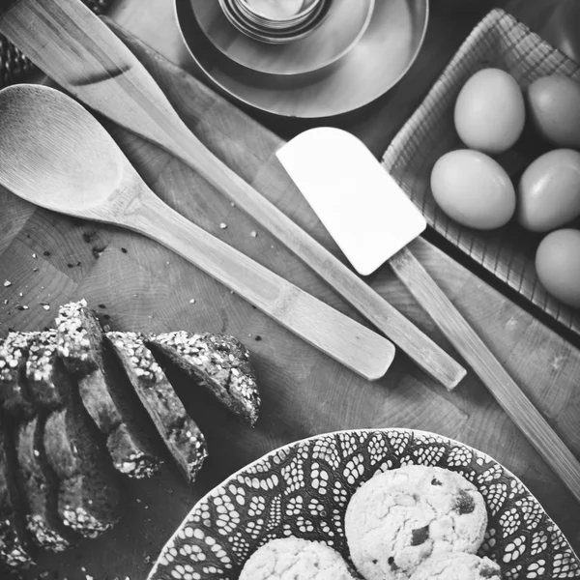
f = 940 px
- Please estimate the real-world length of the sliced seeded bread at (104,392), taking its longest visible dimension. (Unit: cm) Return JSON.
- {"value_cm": 11.3}
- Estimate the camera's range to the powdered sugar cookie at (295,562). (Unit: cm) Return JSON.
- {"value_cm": 54.6}
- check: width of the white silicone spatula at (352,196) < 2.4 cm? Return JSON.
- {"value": false}
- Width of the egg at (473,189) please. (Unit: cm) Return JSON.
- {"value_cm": 4.4}
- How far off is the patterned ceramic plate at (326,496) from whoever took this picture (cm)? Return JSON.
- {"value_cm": 56.6}
